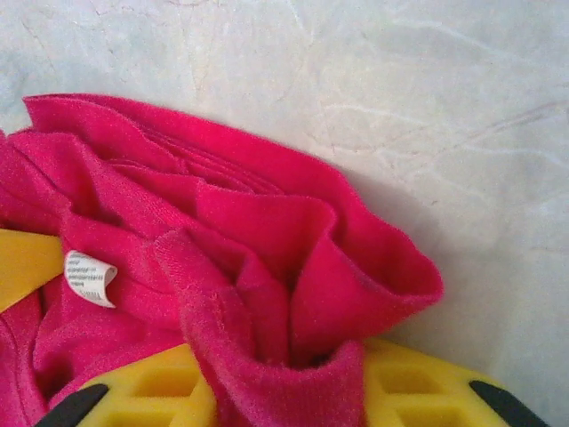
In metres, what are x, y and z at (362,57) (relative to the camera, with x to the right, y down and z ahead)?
(0.018, -0.035, 0.077)

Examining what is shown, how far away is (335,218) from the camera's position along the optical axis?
8.2 cm

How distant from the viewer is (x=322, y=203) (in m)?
0.084

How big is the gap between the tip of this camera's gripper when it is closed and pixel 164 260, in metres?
0.040

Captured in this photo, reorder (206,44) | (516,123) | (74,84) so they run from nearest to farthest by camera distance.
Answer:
(516,123) < (206,44) < (74,84)

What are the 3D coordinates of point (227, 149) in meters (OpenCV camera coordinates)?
(-0.016, -0.020, 0.106)

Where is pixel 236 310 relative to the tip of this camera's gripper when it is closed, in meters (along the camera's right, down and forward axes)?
(-0.011, -0.013, -0.014)

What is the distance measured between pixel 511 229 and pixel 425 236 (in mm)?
16

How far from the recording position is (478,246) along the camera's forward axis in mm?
68

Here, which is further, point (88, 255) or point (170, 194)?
point (88, 255)

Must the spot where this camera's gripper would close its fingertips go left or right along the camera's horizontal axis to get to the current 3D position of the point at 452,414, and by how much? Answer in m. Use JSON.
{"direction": "right", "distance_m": 0.027}

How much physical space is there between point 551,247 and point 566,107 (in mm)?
24

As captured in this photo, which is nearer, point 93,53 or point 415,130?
point 415,130

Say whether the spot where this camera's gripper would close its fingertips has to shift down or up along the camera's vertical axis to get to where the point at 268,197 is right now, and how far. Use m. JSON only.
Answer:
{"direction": "up", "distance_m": 0.040}

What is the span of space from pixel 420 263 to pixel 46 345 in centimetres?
15.0

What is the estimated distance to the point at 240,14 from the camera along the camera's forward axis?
0.097m

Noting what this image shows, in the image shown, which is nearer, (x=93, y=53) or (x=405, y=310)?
(x=405, y=310)

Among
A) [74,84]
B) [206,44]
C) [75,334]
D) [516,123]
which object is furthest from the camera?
[74,84]

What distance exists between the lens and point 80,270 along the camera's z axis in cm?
13.1

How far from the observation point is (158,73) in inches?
4.92

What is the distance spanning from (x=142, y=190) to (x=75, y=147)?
4.6 centimetres

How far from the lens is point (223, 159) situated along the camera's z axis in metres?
0.107

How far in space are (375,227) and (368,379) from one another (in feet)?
0.101

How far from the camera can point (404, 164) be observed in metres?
0.075

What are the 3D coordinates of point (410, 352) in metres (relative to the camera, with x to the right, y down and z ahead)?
(0.028, 0.029, 0.073)

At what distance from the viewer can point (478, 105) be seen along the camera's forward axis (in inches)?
2.55

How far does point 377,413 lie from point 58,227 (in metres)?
0.150
